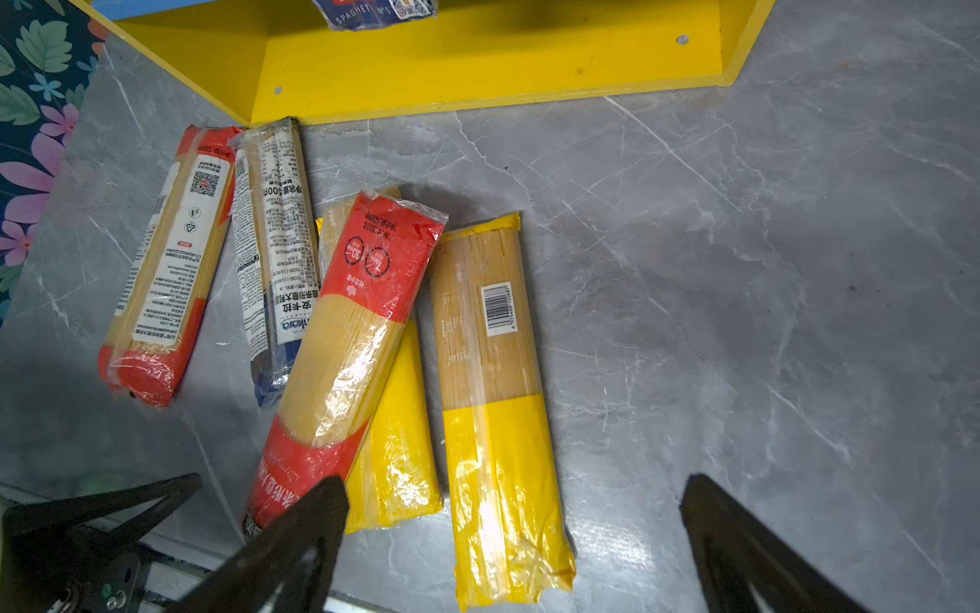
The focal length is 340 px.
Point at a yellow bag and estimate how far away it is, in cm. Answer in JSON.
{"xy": [515, 558], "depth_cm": 23.2}
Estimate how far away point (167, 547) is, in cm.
32.2
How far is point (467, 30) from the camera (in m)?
0.35
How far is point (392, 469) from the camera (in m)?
0.26
